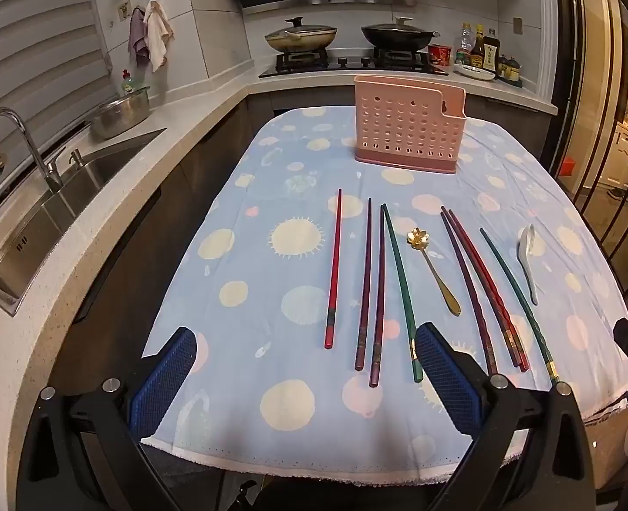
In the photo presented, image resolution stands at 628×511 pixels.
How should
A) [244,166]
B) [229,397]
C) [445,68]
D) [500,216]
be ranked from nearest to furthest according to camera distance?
[229,397], [500,216], [244,166], [445,68]

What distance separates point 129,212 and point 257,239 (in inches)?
9.13

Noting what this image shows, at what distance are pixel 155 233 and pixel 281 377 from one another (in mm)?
391

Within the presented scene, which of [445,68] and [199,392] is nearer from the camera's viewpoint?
[199,392]

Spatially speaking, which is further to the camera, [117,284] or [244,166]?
[244,166]

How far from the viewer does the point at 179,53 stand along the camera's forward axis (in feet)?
2.28

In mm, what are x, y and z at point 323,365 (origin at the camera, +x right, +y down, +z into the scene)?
(9, 97, 224)

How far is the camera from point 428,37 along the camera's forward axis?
0.77m

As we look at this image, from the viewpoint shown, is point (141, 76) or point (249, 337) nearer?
point (249, 337)

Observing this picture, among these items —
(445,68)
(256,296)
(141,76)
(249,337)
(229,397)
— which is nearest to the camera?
(229,397)

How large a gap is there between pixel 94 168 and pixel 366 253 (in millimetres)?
850

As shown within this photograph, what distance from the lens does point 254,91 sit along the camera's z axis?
0.83 m

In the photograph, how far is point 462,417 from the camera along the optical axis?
65 millimetres

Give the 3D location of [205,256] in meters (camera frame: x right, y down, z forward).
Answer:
(-0.139, 0.002, 0.325)

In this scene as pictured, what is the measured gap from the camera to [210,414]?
194 millimetres

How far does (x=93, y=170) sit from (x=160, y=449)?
83.4 centimetres

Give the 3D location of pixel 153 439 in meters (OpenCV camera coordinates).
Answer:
(-0.147, 0.173, 0.172)

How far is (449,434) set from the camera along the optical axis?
16.5cm

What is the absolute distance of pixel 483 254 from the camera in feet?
0.95

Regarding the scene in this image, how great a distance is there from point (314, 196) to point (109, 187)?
383 millimetres

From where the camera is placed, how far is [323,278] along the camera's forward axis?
289 mm

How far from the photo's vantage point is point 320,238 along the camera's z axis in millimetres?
327

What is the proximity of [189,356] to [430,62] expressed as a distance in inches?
60.42
